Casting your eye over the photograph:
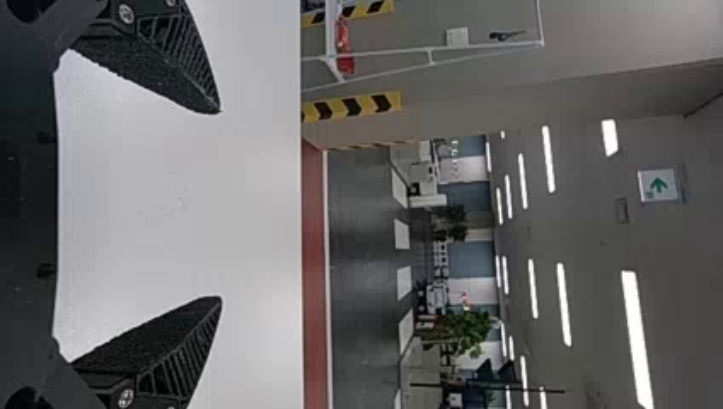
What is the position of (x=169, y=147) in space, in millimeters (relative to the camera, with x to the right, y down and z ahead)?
(-196, -55, 366)

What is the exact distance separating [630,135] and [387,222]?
3.610 m

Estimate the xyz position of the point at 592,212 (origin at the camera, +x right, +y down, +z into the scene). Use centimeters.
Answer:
(275.0, 11.3, 448.5)

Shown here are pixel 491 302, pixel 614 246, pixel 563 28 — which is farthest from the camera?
pixel 491 302

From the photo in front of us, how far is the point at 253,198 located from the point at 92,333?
0.259 m

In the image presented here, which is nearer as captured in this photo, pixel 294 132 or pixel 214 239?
pixel 214 239

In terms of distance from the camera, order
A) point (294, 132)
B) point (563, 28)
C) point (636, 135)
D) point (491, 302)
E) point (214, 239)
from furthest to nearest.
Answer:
point (491, 302) > point (636, 135) > point (563, 28) > point (294, 132) > point (214, 239)

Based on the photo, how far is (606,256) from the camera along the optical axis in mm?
4139

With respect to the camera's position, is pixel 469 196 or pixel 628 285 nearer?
pixel 628 285

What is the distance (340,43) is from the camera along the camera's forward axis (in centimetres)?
212.1

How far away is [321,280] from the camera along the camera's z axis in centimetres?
302.4

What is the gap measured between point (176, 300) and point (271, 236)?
0.202 metres

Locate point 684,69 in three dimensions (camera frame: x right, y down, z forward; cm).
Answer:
(167.8, -70.9, 194.1)

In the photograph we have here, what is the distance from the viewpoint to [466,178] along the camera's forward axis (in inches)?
385.79

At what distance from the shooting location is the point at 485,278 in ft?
32.819

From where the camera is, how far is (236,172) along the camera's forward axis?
1.557 feet

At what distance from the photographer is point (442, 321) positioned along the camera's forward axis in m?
8.990

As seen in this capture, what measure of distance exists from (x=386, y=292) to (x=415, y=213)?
4480 mm

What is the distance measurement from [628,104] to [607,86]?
39.8 centimetres

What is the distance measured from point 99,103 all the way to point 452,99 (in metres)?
2.127

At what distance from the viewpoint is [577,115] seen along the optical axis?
2527 mm

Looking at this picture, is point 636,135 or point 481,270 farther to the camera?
point 481,270

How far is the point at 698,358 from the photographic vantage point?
8.636ft
